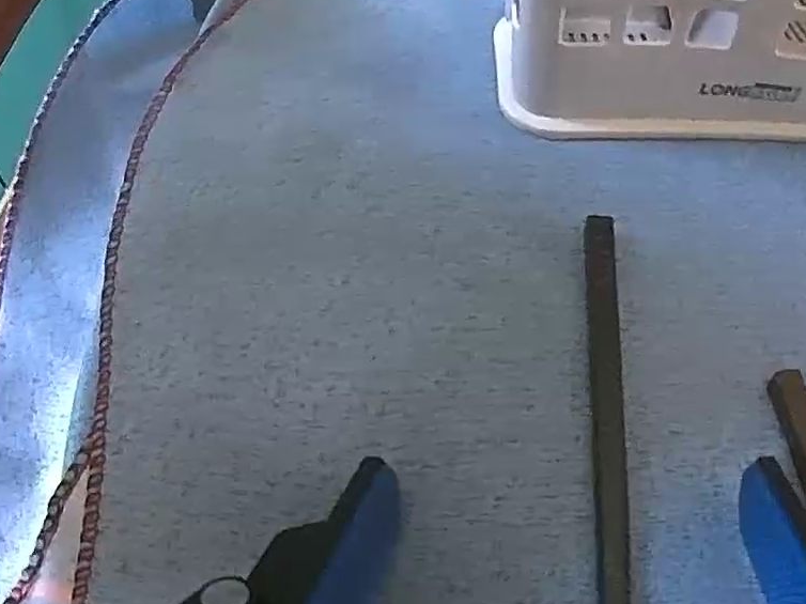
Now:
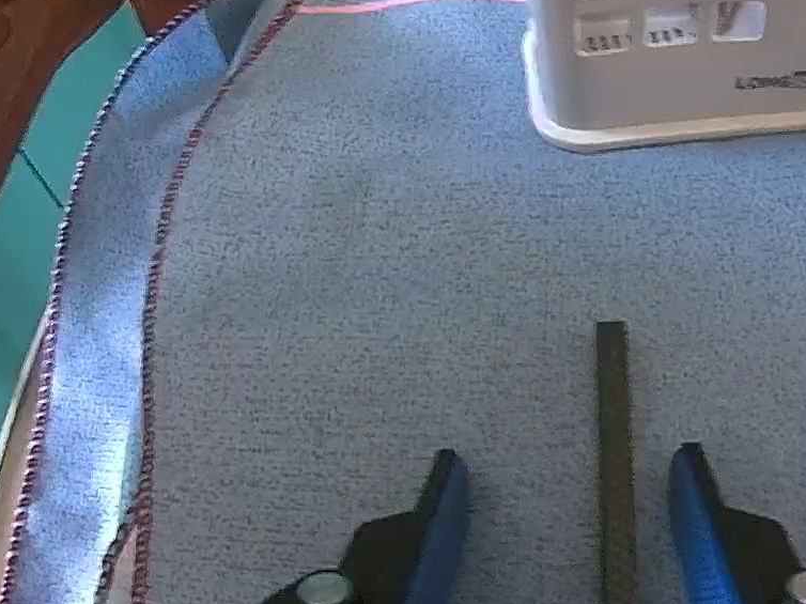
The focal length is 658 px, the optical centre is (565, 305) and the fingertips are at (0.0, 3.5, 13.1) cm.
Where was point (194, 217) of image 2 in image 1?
[162, 159]
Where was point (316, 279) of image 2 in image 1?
[284, 230]
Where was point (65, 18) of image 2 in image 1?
out of view
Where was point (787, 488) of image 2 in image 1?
[733, 461]
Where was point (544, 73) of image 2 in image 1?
[521, 58]
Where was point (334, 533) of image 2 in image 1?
[293, 485]
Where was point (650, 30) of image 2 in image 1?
[628, 29]
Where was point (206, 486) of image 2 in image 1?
[161, 429]
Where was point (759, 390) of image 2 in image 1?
[708, 370]
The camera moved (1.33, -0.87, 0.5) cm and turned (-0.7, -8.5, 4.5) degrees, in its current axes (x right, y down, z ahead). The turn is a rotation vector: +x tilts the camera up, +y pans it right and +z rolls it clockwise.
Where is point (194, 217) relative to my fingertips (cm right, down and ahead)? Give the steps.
Same point in image 1: (162, 159)
Lens distortion: too large to triangulate
Estimated depth: about 15.1 cm
Right of the camera: about -9.7 cm
Down from the camera: about -2.3 cm
From the fingertips = (right, down, depth) - fingertips = (-9.7, -2.3, 15.1) - (0.0, 3.5, 13.1) = (-9.7, -5.8, 2.0) cm
Would closing now pinch that exact spot? no
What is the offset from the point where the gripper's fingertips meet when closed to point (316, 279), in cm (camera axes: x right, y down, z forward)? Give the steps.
Same point in image 1: (284, 230)
Lens distortion: too large to triangulate
Estimated depth: about 15.1 cm
Right of the camera: about -6.0 cm
Down from the camera: about -0.6 cm
From the fingertips = (right, down, depth) - fingertips = (-6.0, -0.6, 15.1) - (0.0, 3.5, 13.1) = (-6.0, -4.1, 2.0) cm
Would closing now pinch that exact spot? no
